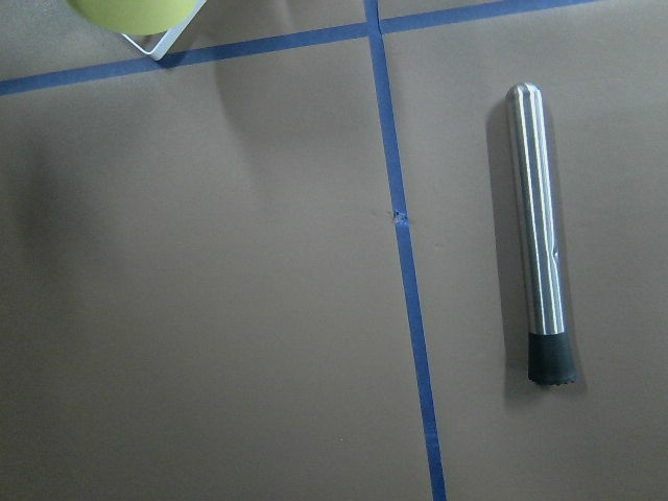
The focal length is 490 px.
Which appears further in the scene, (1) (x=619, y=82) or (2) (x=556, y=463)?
(2) (x=556, y=463)

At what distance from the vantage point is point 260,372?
360mm

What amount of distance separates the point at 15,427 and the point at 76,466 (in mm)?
54

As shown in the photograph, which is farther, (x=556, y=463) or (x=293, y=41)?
(x=556, y=463)

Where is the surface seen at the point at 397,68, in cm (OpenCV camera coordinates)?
(4.4, -13.0, 34.1)

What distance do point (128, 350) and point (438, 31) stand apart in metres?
0.319

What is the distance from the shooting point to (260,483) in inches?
14.47

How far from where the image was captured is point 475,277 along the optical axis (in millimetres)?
354

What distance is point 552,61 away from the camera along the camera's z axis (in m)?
0.341

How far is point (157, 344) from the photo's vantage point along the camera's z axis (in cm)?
35.8

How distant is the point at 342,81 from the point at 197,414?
26.5cm

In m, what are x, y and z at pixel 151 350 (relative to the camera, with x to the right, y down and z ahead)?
(-0.135, 0.071, 0.358)

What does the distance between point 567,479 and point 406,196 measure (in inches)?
9.74

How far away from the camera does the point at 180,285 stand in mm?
354

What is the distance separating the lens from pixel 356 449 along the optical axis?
0.365 metres

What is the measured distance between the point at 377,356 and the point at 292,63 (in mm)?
219

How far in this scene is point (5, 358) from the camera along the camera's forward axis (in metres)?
0.359

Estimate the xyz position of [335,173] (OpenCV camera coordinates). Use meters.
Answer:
(0.001, -0.057, 0.347)

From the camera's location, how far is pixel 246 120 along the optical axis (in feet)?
1.129

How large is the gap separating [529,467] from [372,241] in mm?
209
